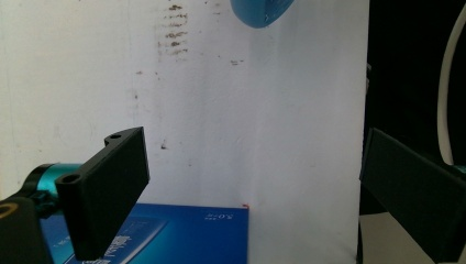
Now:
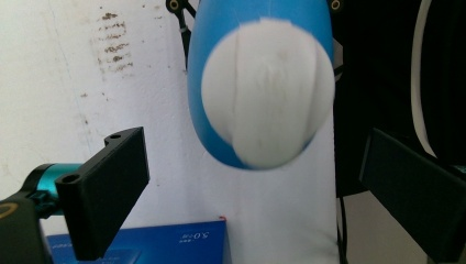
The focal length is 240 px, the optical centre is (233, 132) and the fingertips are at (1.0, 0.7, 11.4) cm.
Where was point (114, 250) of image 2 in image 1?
[142, 217]
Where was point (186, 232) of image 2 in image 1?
[210, 212]
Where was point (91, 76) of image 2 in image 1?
[149, 56]
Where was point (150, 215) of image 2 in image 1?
[177, 193]
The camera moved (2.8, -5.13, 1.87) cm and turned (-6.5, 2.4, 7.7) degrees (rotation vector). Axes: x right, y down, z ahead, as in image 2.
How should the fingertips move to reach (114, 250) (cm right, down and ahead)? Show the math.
Same point in image 1: (142, 217)
Lens distortion: small
Corrected for the turn = (142, 217) rotated by (6.5, -2.4, -7.7) degrees = (144, 200)
Parallax in y = 200 - 250 = -50 px
Pixels from centre = 200 - 132 = 68 px
Depth = (focal length × move down - pixels from centre × move ahead) / parallax = (240 × (-5.13) - 68 × 1.87) / (-50) = (-1231.2 - 127.16) / (-50) = -1358.36 / (-50) = 27.2 cm
Right of the camera ≈ -13.6 cm
Down from the camera ≈ 13.6 cm
Offset = (right, down, depth) - fingertips = (-13.6, 13.6, 27.2) - (1.0, 0.7, 11.4) = (-14.6, 12.9, 15.8) cm
Between the fingers? no
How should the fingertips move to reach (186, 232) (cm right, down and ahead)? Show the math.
Same point in image 1: (210, 212)
Lens distortion: small
Corrected for the turn = (210, 212) rotated by (6.5, -2.4, -7.7) degrees = (210, 186)
Parallax in y = 186 - 232 = -46 px
Pixels from centre = 186 - 132 = 54 px
Depth = (focal length × move down - pixels from centre × move ahead) / parallax = (240 × (-5.13) - 54 × 1.87) / (-46) = (-1231.2 - 100.98) / (-46) = -1332.18 / (-46) = 29.0 cm
Right of the camera ≈ -5.7 cm
Down from the camera ≈ 12.2 cm
Offset = (right, down, depth) - fingertips = (-5.7, 12.2, 29.0) - (1.0, 0.7, 11.4) = (-6.7, 11.5, 17.6) cm
Between the fingers? no
